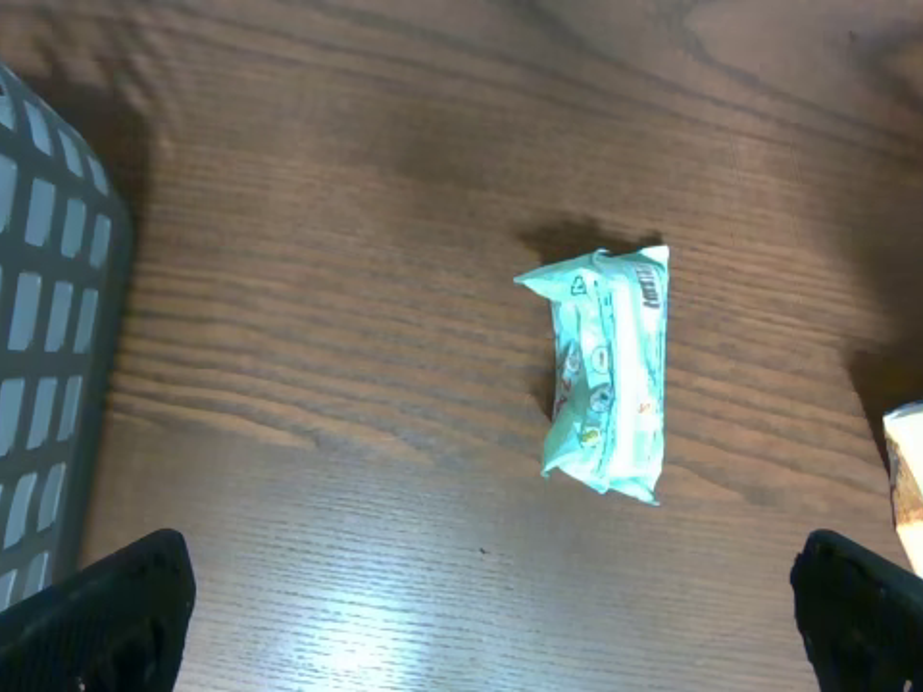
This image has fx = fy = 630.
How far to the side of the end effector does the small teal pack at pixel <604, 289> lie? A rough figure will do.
Estimate: 5 centimetres right.

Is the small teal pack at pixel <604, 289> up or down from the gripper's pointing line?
The gripper should go down.

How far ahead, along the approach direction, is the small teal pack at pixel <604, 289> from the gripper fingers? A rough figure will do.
Around 19 centimetres to go.

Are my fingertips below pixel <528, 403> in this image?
Yes.

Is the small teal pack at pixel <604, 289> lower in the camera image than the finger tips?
No.

